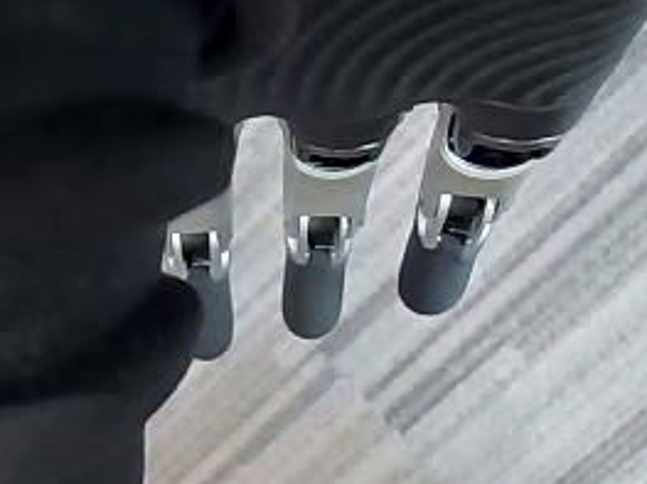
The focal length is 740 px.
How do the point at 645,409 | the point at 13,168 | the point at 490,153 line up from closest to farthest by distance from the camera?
the point at 13,168, the point at 490,153, the point at 645,409

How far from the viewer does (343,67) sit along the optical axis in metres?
0.09

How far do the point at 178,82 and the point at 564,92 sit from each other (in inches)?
2.56

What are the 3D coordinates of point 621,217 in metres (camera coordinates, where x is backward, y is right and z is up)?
(-0.550, 0.201, 0.013)

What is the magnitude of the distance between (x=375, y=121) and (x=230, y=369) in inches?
19.03

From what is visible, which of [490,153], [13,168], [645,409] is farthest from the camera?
[645,409]

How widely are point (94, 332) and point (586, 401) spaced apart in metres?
0.51

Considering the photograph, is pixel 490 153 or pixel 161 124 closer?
pixel 161 124

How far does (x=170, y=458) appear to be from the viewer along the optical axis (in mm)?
555

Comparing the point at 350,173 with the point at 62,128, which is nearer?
the point at 62,128

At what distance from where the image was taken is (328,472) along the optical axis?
52.8 cm

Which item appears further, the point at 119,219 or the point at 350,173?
the point at 350,173

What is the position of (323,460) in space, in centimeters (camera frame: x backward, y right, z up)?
(-53.2, 0.2, -16.1)

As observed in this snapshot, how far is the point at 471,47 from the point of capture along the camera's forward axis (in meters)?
0.09

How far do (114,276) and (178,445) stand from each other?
20.99 inches

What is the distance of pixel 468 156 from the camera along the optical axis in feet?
0.45

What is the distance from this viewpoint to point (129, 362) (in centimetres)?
6.1

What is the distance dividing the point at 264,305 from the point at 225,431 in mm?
103

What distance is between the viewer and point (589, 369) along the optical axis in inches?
20.48

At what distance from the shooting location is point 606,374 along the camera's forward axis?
0.52 m

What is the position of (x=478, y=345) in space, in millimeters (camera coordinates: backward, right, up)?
(-539, 109, -75)

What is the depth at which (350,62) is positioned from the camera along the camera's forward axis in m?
0.09
